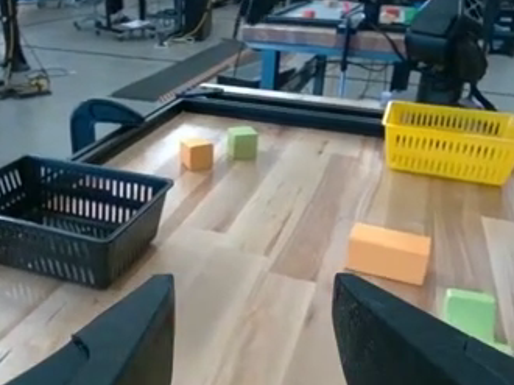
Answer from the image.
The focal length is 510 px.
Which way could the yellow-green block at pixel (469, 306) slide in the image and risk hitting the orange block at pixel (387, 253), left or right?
left
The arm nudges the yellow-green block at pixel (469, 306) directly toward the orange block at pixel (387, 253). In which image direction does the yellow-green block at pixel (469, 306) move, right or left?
left
